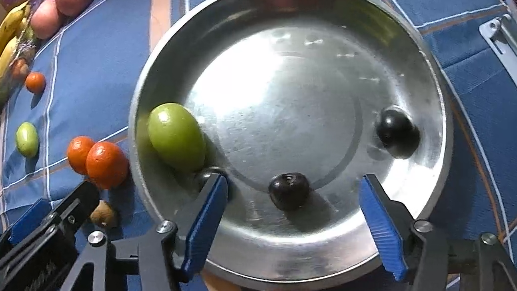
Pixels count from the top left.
Input: A robot computes the horizontal offset from the green fruit at (175, 135) to the small round dark plum at (288, 191) in image pixels, with x increasing rightward. Is that offset negative or positive?
Output: Positive
Input: To give the green fruit at (175, 135) more sideways clearance from the small round dark plum at (288, 191), which way should the green fruit at (175, 135) be slid in the image, right or left?
Output: Left
